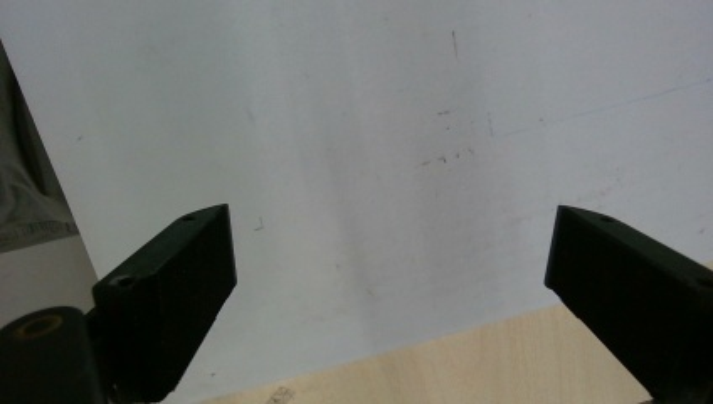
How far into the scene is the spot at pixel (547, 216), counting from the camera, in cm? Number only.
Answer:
23.9
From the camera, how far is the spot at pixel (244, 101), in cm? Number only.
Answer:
20.7
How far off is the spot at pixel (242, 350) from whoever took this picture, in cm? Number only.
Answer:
23.3
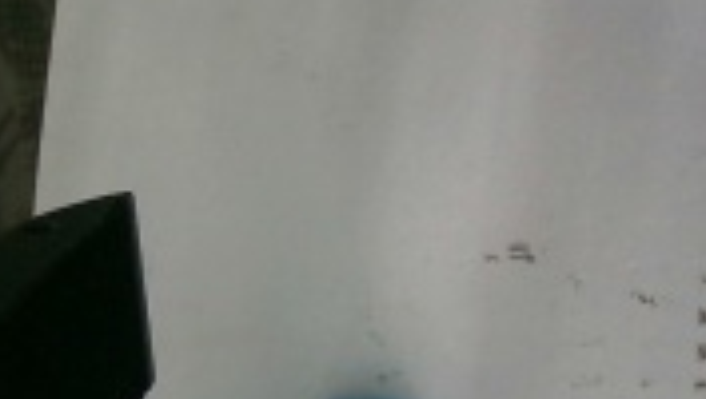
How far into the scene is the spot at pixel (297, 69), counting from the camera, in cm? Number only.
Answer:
29.6
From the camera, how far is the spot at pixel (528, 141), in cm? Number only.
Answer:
28.6
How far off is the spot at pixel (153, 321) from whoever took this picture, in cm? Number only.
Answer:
29.8
